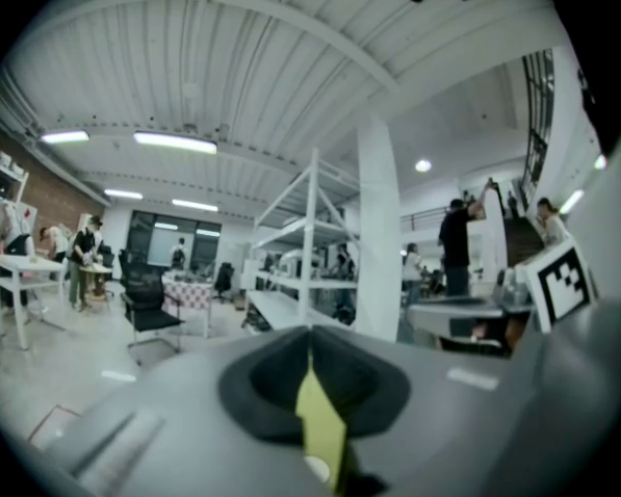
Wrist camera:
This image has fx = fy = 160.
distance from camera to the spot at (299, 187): 1.4 m
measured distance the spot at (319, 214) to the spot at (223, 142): 1.8 m
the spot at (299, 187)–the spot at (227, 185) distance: 2.8 m
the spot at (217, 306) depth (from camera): 3.4 m
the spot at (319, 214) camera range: 2.0 m
